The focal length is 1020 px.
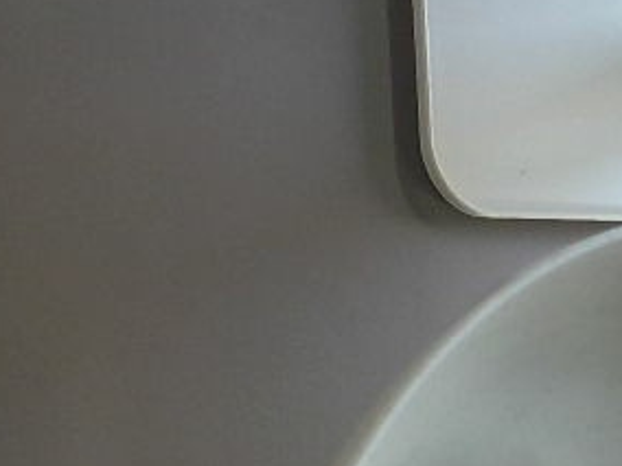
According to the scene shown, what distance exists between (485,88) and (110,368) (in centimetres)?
22.7

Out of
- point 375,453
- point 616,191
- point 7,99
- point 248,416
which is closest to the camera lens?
point 375,453

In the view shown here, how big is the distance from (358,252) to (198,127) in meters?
0.089

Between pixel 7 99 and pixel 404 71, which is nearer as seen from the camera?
pixel 7 99

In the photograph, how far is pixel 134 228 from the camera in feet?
1.287

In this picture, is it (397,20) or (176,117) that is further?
(397,20)

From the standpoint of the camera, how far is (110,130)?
15.46 inches

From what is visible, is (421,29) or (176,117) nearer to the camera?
(176,117)

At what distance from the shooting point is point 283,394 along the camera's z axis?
0.418 meters

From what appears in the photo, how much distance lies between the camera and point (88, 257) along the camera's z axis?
14.98 inches

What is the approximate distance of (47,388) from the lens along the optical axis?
36.5 centimetres

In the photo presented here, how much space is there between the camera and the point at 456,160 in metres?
0.480

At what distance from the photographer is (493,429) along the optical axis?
188mm

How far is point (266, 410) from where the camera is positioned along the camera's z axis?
41.2 cm

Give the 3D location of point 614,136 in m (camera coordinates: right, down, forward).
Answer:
(0.150, -0.047, 0.536)

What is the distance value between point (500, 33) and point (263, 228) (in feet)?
0.536

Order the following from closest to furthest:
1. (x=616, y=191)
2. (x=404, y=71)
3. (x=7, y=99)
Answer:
(x=7, y=99), (x=404, y=71), (x=616, y=191)

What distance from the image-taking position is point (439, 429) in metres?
0.180

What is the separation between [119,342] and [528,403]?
0.725ft

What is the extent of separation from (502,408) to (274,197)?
249mm

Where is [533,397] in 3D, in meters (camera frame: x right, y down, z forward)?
(0.041, 0.030, 0.193)

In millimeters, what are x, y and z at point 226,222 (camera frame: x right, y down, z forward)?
(-34, -4, 414)

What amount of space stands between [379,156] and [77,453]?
7.39 inches
